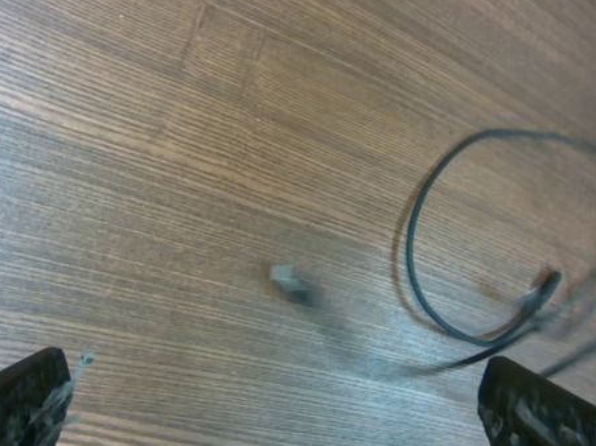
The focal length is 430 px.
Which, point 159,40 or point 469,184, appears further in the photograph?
point 469,184

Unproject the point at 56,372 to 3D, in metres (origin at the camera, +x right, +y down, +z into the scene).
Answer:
(-0.051, 0.032, 0.087)

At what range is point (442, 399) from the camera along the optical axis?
0.945 ft

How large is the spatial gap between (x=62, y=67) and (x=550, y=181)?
1.166 ft

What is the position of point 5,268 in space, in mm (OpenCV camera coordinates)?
(-132, 21, 187)

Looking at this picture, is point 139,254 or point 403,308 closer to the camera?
point 139,254

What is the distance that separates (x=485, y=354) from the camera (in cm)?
30.8

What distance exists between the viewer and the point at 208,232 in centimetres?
22.8

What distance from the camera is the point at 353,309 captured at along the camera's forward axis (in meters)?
0.26

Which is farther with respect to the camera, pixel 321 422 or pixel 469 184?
pixel 469 184

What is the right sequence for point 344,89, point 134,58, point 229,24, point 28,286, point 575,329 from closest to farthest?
point 28,286 < point 134,58 < point 229,24 < point 344,89 < point 575,329

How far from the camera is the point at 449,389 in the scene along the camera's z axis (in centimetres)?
29.2

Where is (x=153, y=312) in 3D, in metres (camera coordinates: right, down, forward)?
(-0.073, 0.045, 0.213)

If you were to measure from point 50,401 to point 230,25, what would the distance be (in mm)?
219

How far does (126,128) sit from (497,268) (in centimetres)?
26.9

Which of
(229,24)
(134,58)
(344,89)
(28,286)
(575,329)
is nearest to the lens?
(28,286)

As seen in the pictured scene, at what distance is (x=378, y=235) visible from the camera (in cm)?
27.6

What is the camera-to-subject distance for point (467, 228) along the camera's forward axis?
31.0 cm

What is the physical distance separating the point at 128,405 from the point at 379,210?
0.597 feet

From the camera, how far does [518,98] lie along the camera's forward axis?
1.134ft

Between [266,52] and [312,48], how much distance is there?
32 mm

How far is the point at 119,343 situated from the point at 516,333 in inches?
10.87

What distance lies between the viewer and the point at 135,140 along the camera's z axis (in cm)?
21.6
